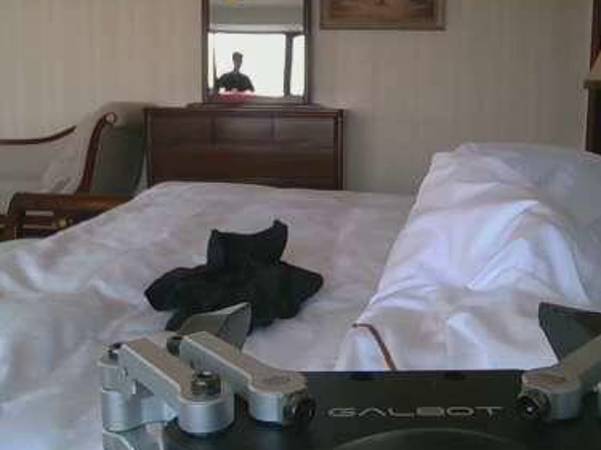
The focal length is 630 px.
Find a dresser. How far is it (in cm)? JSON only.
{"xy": [282, 146], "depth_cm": 361.9}
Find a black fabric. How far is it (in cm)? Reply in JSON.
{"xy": [242, 271], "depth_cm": 97.8}
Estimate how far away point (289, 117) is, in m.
3.60
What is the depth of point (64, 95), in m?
4.10
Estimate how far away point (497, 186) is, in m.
0.69
